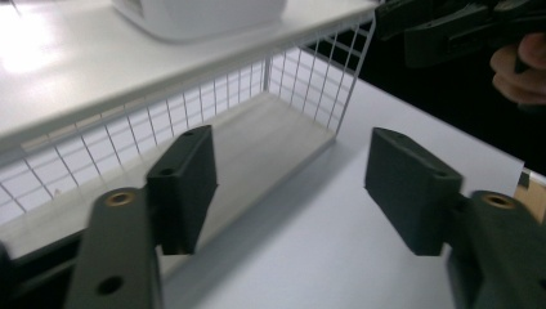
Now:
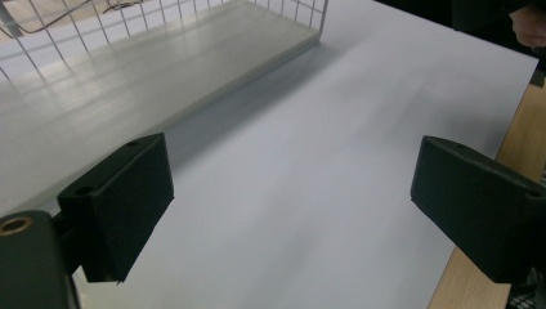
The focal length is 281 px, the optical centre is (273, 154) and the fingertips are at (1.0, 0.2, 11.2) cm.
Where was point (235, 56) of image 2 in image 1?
[264, 161]
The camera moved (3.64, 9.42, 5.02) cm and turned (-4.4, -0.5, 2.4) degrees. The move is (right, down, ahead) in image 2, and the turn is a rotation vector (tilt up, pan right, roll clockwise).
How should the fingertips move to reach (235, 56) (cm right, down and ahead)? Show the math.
Same point in image 1: (264, 161)
Lens distortion: small
Corrected for the turn = (264, 161) rotated by (4.4, 0.5, -2.4) degrees = (266, 140)
Parallax in y = 140 - 56 = 84 px
Pixels from centre = 140 - 154 = -14 px
Depth = (focal length * move down - pixels from centre * move ahead) / parallax = (281 * 9.42 - (-14) * 5.02) / 84 = (2647.02 - (-70.28)) / 84 = 2717.3 / 84 = 32.3 cm
Right of the camera ≈ -4.4 cm
Down from the camera ≈ -11.5 cm
Offset = (right, down, depth) - fingertips = (-4.4, -11.5, 32.3) - (1.0, 0.2, 11.2) = (-5.4, -11.7, 21.1) cm
Is that point where the fingertips would close? no
